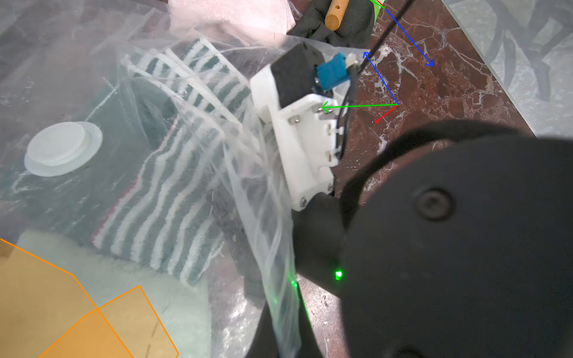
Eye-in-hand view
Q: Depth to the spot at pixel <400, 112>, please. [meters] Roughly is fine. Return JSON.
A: {"answer_m": 0.31}
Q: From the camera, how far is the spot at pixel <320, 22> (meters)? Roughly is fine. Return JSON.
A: {"answer_m": 0.28}
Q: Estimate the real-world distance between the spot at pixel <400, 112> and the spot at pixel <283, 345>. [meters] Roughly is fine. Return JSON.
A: {"answer_m": 0.33}
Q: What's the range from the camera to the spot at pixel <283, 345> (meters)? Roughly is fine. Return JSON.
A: {"answer_m": 0.06}
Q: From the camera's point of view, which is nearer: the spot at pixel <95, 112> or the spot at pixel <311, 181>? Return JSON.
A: {"answer": "spot at pixel <311, 181>"}
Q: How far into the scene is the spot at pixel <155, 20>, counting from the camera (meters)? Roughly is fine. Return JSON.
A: {"answer_m": 0.25}
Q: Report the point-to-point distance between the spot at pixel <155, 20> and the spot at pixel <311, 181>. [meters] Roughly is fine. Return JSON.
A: {"answer_m": 0.28}
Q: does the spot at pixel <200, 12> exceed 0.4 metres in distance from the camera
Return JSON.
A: {"answer": false}
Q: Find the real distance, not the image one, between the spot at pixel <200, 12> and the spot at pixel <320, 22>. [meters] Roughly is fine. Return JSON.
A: {"answer_m": 0.16}
